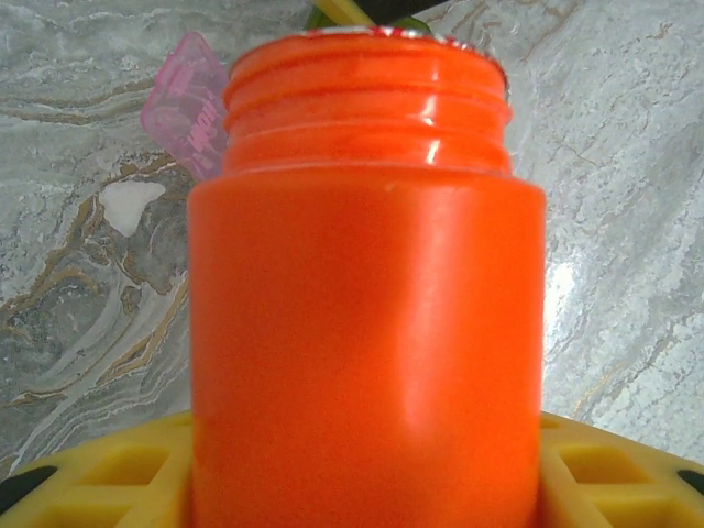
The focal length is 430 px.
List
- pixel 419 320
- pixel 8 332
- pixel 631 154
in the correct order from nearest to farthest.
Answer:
pixel 419 320 < pixel 8 332 < pixel 631 154

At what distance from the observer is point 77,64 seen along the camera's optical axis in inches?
6.09

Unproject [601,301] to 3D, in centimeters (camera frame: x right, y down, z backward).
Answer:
(9.6, 1.5, -16.9)

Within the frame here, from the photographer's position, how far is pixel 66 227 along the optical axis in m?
0.145

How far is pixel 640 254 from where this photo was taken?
0.175 metres

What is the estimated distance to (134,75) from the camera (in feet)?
0.516

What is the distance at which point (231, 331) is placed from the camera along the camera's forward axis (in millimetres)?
56

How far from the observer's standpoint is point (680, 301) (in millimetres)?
174

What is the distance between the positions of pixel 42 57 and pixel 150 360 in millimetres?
116

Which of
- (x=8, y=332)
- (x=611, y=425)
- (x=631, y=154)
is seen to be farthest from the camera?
(x=631, y=154)

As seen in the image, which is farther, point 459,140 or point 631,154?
point 631,154

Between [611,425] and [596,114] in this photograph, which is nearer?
[611,425]

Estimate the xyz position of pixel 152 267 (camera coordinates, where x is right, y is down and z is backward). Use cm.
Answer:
(-7.0, 0.1, -14.7)

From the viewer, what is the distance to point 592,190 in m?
0.176

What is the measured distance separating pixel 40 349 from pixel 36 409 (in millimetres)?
19

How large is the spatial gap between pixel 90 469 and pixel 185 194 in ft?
0.358

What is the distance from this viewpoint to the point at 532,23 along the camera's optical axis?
0.611ft

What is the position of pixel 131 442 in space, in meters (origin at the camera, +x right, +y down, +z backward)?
(-0.036, 0.028, -0.068)

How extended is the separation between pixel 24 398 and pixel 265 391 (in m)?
0.127

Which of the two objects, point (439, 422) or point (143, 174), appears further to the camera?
point (143, 174)

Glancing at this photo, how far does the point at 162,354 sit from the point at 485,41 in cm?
17.6

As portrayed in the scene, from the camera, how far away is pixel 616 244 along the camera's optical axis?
17.4 cm

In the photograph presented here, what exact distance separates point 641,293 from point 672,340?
0.022 meters
